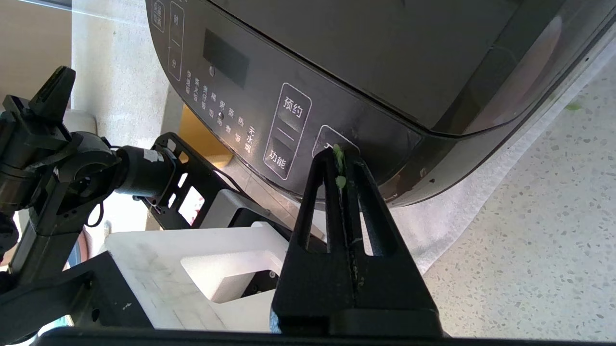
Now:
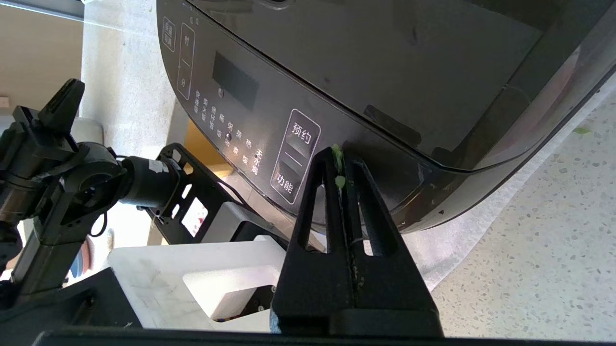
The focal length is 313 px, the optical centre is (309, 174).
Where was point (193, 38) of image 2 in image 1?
[183, 16]
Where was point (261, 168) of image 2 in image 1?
[254, 146]
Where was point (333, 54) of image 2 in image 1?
[322, 23]
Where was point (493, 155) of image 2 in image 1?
[482, 119]
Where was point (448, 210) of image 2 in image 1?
[439, 179]
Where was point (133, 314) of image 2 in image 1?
[132, 296]
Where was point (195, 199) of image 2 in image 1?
[191, 187]
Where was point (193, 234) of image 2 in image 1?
[190, 223]
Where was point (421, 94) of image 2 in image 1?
[410, 60]
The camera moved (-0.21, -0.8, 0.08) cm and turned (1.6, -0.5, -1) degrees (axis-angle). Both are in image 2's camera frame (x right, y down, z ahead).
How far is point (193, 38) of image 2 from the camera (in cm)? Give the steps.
Match in image 1: (183, 16)
Lens distortion: small
Without the rotation = (183, 16) rotated by (-1.6, 0.5, 1) degrees = (190, 25)
Shift in y = 25 - 38 = -13 px
Pixels from centre = 25 - 174 = -149 px
Depth = (focal length × move down - pixels from centre × move ahead) / shift = (313 × (-0.8) - (-149) × 0.08) / (-13) = (-250.4 - (-11.92)) / (-13) = -238.48 / (-13) = 18.3 cm
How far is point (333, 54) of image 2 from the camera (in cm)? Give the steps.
Match in image 1: (322, 23)
Lens distortion: small
Without the rotation = (322, 23) rotated by (-1.6, 0.5, 1) degrees = (327, 34)
Shift in y = 34 - 54 = -20 px
Pixels from centre = 34 - 174 = -140 px
Depth = (focal length × move down - pixels from centre × move ahead) / shift = (313 × (-0.8) - (-140) × 0.08) / (-20) = (-250.4 - (-11.2)) / (-20) = -239.2 / (-20) = 12.0 cm
